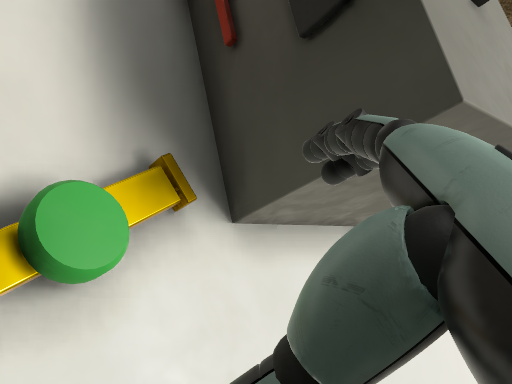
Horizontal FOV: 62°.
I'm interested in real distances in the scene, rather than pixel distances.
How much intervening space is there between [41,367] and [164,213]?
14.0 centimetres

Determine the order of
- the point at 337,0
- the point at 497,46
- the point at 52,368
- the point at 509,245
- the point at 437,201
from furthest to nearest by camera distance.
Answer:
the point at 497,46
the point at 337,0
the point at 52,368
the point at 437,201
the point at 509,245

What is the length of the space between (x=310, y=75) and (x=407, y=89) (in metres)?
0.085

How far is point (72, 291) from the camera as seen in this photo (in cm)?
27.8

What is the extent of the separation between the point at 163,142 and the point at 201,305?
0.144 meters

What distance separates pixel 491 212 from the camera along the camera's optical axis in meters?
0.067

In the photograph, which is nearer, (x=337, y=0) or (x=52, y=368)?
(x=52, y=368)

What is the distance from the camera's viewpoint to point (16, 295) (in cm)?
25.6

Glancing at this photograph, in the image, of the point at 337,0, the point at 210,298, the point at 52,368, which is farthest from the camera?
the point at 210,298

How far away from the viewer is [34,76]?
31.8 cm

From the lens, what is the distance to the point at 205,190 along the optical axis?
388mm

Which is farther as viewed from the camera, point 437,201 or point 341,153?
point 341,153

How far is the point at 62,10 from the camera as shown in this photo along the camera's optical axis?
358mm

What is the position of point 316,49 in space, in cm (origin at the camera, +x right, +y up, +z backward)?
(4.7, 11.1, -33.2)

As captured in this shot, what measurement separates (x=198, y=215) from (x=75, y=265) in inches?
5.39

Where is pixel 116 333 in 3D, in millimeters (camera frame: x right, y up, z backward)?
(-93, -95, -287)

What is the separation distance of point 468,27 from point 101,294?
1.112 ft

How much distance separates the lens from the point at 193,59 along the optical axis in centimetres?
44.6

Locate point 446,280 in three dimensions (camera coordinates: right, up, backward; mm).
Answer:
(30, -14, -67)

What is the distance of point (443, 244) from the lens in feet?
0.236

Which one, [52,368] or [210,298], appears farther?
[210,298]

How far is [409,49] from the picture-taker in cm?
27.5

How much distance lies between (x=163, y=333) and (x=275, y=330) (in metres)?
0.112
